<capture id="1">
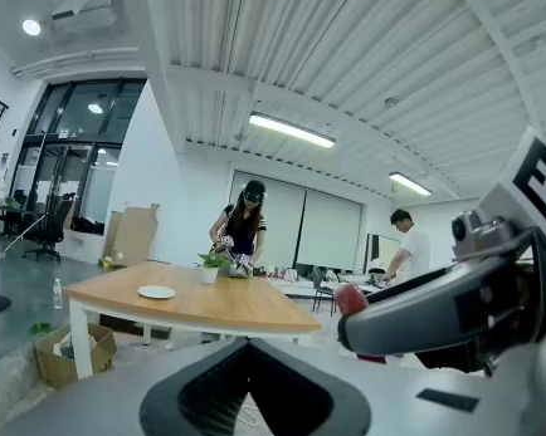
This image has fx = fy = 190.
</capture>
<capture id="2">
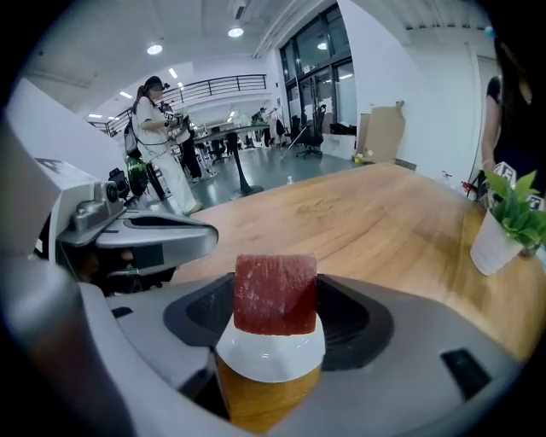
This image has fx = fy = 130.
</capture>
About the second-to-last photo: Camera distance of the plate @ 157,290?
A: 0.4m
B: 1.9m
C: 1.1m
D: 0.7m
D
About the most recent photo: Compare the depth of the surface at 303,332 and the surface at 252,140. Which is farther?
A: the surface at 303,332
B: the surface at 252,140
B
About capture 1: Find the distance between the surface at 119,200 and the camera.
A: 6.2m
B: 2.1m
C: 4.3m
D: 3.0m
D
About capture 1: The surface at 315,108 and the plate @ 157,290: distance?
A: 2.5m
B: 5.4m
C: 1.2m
A
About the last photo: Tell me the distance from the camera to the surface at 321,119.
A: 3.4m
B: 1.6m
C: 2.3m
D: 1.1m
C
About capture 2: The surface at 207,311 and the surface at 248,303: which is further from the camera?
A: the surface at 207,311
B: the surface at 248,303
B
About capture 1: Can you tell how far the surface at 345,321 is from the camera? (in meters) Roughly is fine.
0.1m
